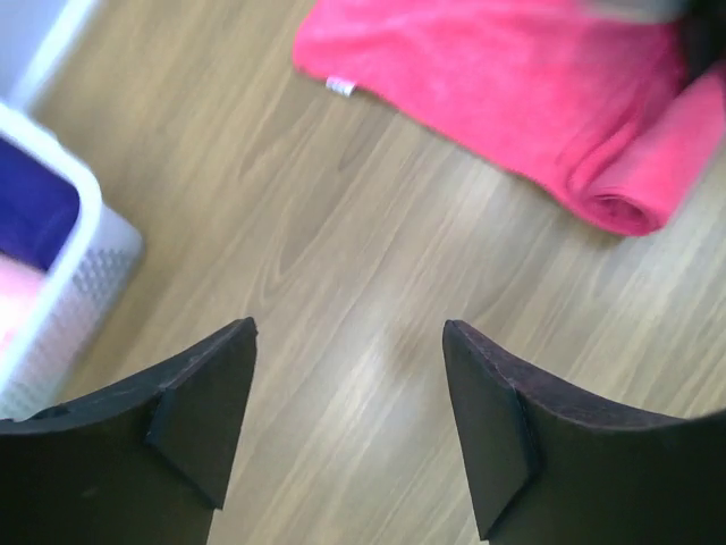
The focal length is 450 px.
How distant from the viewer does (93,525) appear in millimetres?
65

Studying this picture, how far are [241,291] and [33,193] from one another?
17.5 cm

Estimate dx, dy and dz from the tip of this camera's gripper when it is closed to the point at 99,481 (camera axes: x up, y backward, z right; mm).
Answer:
(-13, 87, -32)

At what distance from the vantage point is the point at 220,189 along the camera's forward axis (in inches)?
15.14

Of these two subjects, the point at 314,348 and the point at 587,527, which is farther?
the point at 314,348

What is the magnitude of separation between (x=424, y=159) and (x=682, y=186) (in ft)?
0.571

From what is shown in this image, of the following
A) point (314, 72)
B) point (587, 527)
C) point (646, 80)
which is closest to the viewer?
point (587, 527)

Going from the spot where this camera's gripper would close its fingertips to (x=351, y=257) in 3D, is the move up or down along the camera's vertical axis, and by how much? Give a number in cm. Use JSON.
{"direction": "up", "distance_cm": 3.3}

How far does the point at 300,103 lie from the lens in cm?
37.8

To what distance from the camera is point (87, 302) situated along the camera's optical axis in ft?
1.075

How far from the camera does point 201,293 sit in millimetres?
377

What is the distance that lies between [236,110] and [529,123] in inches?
9.69

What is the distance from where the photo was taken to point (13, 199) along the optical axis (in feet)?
1.115

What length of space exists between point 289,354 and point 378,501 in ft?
0.424

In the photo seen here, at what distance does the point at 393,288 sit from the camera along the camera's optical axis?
34.5cm

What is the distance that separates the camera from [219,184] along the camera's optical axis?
385 mm

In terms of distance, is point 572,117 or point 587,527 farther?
point 572,117

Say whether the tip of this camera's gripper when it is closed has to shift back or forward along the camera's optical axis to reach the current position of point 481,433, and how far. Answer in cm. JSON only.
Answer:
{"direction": "back", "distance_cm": 4.8}

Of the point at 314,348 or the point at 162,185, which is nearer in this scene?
the point at 314,348

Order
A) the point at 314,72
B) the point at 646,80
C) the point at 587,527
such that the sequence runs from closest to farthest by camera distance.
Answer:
the point at 587,527
the point at 646,80
the point at 314,72

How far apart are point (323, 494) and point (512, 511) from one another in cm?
29.1

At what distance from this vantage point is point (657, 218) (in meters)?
0.278

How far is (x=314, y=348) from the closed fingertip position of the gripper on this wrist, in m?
0.209

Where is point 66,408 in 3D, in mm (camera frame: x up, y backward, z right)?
(-23, -78, -53)

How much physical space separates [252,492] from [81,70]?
0.426 m

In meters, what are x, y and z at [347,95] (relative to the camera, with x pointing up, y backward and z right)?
(0.153, -0.370, -0.016)

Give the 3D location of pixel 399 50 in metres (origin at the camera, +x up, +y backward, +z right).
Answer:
(0.187, -0.361, 0.028)
